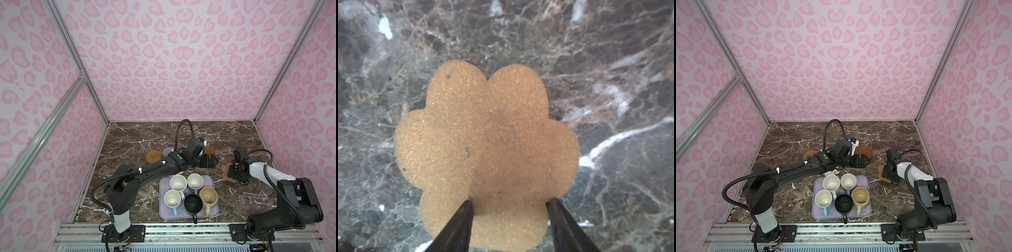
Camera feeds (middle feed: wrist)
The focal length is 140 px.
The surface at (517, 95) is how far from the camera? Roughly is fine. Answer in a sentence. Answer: In camera coordinates, the surface at (517, 95) has a depth of 8 centimetres.
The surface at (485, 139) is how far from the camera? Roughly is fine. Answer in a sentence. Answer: In camera coordinates, the surface at (485, 139) has a depth of 9 centimetres.
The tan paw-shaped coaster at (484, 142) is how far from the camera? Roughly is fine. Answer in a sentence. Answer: In camera coordinates, the tan paw-shaped coaster at (484, 142) has a depth of 9 centimetres.
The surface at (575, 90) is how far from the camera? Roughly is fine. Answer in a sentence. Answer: In camera coordinates, the surface at (575, 90) has a depth of 9 centimetres.
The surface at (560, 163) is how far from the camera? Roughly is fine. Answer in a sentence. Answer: In camera coordinates, the surface at (560, 163) has a depth of 9 centimetres.
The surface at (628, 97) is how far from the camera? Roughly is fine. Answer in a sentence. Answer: In camera coordinates, the surface at (628, 97) has a depth of 8 centimetres.
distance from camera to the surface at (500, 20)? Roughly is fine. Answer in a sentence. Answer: The surface at (500, 20) lies at roughly 8 centimetres from the camera.
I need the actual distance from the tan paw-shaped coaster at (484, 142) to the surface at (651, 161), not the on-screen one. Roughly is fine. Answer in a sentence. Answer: As the crow flies, the tan paw-shaped coaster at (484, 142) to the surface at (651, 161) is 11 centimetres.
